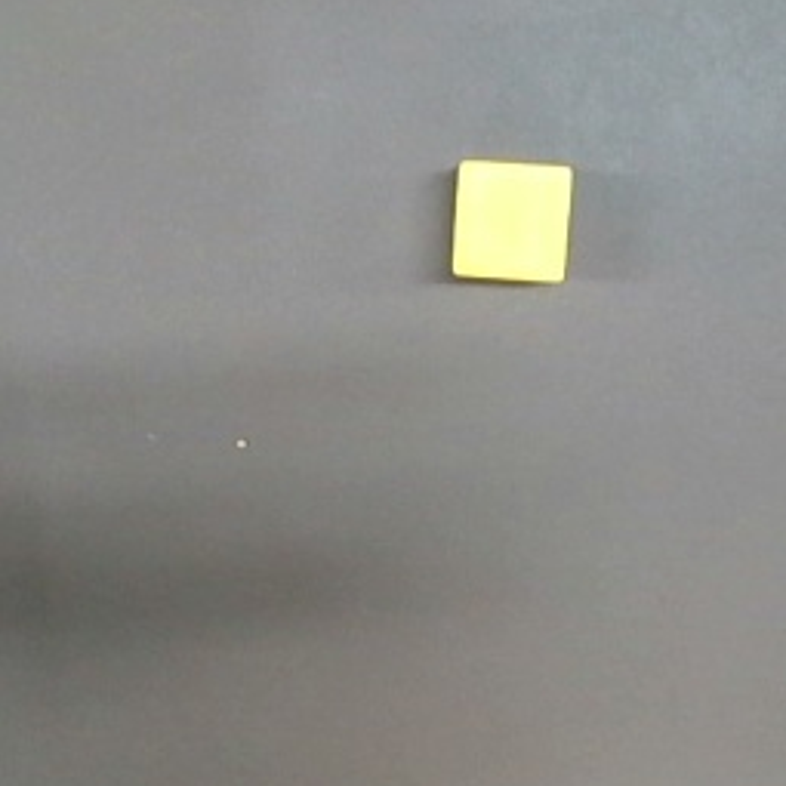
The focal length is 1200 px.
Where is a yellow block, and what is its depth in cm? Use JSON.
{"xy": [513, 204], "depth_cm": 53.2}
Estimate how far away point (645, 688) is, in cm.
61.3
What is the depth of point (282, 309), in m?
0.576
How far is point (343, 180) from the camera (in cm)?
56.2
